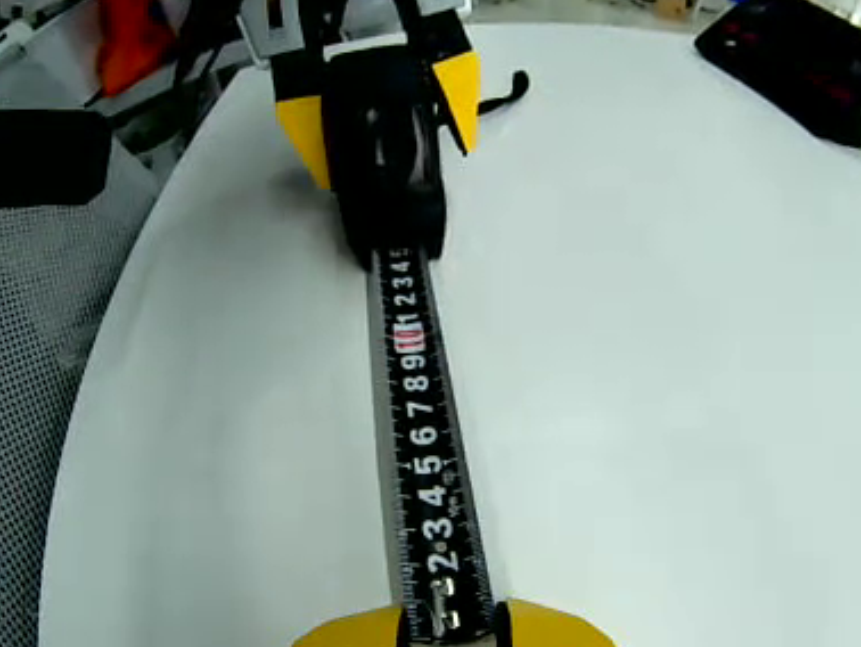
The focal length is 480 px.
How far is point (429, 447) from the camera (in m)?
0.149
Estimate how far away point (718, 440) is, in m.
0.149
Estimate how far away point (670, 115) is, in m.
0.295
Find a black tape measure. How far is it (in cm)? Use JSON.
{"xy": [427, 472], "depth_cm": 14.4}
